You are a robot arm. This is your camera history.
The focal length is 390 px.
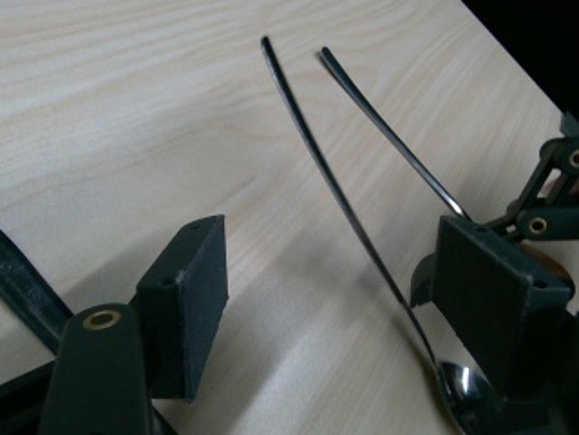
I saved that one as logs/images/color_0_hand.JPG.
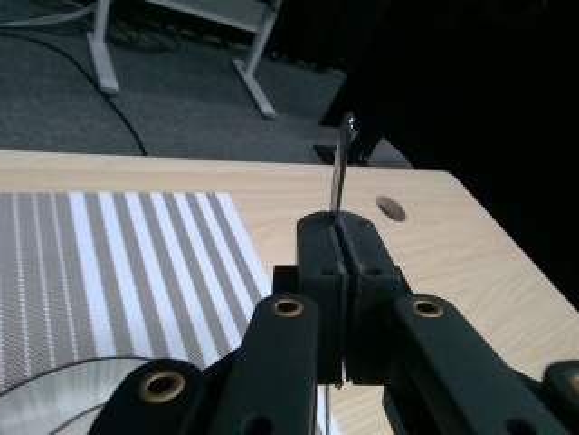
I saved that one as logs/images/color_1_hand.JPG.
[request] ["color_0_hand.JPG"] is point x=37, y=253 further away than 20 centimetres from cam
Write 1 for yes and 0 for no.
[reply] 0
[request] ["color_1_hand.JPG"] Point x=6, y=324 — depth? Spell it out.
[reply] Twenty-five centimetres
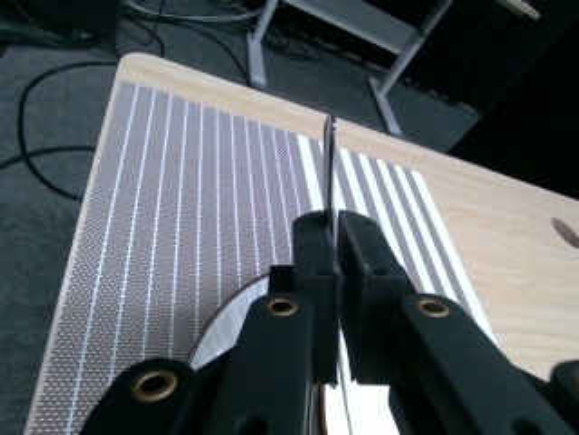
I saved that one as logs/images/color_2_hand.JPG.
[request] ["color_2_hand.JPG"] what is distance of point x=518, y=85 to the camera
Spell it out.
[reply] One hundred fifty-one centimetres
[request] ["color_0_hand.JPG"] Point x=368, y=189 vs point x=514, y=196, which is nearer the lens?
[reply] Point x=368, y=189
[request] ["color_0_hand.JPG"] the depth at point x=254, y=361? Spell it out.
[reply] Twelve centimetres
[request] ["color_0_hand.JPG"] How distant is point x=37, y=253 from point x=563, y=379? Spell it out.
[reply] Thirteen centimetres
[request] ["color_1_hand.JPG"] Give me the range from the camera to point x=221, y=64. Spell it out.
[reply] Two hundred eleven centimetres
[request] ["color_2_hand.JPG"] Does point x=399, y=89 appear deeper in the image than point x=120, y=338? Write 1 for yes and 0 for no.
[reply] 1
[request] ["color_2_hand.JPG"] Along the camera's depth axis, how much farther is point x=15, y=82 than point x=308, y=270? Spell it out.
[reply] One hundred centimetres
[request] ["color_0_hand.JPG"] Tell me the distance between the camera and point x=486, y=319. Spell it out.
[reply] Eight centimetres
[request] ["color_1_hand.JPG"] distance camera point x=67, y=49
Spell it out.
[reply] One hundred sixty-one centimetres
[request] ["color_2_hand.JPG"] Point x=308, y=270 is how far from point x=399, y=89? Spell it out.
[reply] Two hundred fifty centimetres
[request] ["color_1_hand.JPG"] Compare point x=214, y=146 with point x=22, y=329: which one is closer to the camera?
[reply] Point x=22, y=329
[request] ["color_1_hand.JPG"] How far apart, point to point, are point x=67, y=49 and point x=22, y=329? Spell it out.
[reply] One hundred seventy-two centimetres
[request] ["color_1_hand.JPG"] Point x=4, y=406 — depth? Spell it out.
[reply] Nineteen centimetres
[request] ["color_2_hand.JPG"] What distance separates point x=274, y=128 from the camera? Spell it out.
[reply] Thirty-five centimetres
